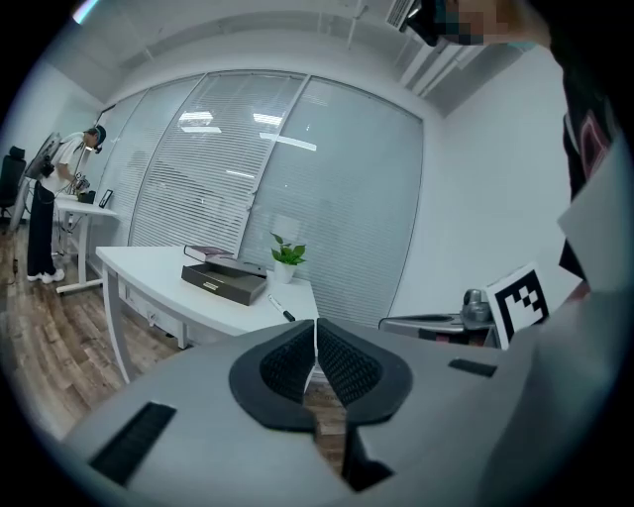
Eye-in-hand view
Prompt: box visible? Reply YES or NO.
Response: YES

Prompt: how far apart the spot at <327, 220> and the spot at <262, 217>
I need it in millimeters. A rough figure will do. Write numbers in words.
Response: three hundred ninety-five millimetres

